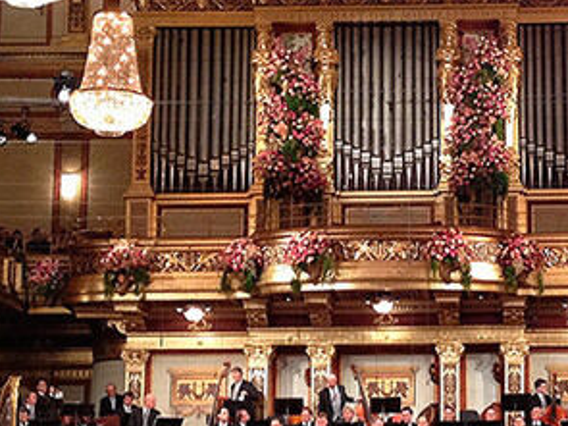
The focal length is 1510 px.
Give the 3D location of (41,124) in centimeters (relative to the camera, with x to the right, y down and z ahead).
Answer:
(-395, -146, 2539)

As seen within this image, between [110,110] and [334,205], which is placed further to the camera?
[334,205]

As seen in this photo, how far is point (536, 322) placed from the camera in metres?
22.1

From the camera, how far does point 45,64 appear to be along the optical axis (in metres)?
25.3

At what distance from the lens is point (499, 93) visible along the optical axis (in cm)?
2251

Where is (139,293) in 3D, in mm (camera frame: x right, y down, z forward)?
(-2048, 1156, 22005)

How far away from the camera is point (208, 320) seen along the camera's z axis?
74.5ft

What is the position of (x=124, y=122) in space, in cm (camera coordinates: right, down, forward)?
(-126, -72, 1223)

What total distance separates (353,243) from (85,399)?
5.61 m

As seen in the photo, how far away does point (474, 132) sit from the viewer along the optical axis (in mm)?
22289

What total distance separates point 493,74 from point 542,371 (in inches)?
177

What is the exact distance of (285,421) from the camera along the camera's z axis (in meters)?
17.4

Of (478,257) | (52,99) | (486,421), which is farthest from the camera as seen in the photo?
(52,99)

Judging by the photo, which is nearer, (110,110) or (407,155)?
(110,110)

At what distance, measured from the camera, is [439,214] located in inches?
866

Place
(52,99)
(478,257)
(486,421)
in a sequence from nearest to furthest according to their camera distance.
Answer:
1. (486,421)
2. (478,257)
3. (52,99)

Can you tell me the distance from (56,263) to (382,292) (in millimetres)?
5081

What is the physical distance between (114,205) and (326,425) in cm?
901

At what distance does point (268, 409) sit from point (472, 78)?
5758 millimetres

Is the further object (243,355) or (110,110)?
(243,355)

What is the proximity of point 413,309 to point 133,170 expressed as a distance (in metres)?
4.87

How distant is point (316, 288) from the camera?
21135 millimetres

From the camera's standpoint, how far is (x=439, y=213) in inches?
867
